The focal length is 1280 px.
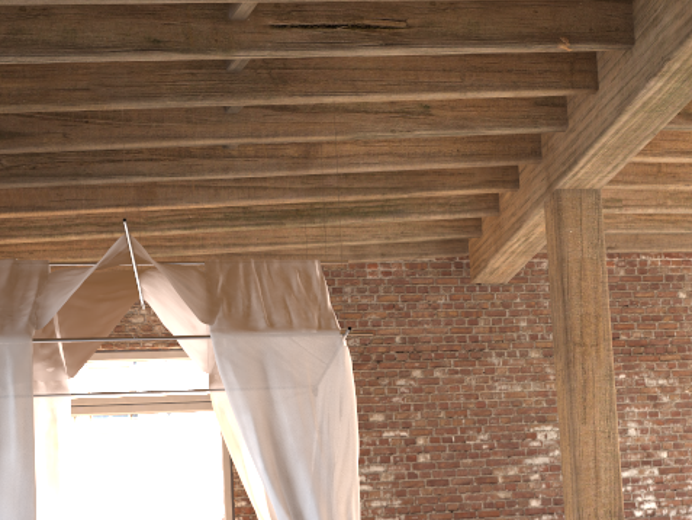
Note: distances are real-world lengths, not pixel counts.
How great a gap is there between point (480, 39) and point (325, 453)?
2107mm

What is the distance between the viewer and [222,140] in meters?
7.17

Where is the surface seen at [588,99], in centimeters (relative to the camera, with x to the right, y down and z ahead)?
(131, -87, 704)

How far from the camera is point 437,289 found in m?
10.2

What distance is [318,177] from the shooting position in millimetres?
8413

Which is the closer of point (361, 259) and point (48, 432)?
point (48, 432)

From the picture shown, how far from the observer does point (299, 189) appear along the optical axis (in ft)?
27.5

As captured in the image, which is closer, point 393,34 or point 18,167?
point 393,34

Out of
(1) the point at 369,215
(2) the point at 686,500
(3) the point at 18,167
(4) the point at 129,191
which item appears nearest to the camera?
(3) the point at 18,167

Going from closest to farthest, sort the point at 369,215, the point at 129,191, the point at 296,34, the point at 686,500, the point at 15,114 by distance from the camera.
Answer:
the point at 296,34 → the point at 15,114 → the point at 129,191 → the point at 369,215 → the point at 686,500

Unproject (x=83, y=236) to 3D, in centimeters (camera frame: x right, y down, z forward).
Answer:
(-169, -13, 876)

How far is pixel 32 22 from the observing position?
19.6 ft

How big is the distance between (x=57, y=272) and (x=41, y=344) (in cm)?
68

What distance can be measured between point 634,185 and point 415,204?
4.99 feet

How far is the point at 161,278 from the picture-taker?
24.5 ft

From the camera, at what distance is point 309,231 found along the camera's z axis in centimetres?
954

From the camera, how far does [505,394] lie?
10056mm

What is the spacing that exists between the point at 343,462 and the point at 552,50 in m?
2.24

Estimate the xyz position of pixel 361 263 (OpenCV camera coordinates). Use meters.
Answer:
(0.13, 0.03, 10.19)

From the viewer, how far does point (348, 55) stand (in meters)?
6.17

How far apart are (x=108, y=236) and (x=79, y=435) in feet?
5.78

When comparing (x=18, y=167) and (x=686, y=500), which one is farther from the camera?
(x=686, y=500)

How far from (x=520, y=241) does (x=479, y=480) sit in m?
2.08
